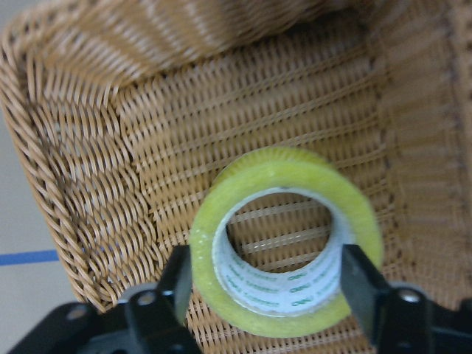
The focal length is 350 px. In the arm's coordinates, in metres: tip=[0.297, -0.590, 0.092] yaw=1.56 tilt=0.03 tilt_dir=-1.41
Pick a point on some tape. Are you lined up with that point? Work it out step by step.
Tape: pixel (299, 302)
Going straight down, the gripper lands at: (264, 202)
Offset right in the picture ≈ 0.021 m
Offset up in the picture ≈ -0.052 m
Picture right, in the arm's axes = (cos(yaw), sin(yaw)) = (cos(1.56), sin(1.56)) = (0.011, 1.000)
Picture up, in the arm's axes = (-sin(yaw), cos(yaw)) = (-1.000, 0.011)
Move = offset right · picture right + offset up · picture up = 0.021 · (0.011, 1.000) + (-0.052) · (-1.000, 0.011) = (0.052, 0.020) m
New position = tip + move = (0.297, -0.590) + (0.052, 0.020) = (0.349, -0.570) m
Length of the move = √(0.052² + 0.020²) = 0.056 m
Lined up (within 0.02 m)? 0.056 ≥ 0.02, so no
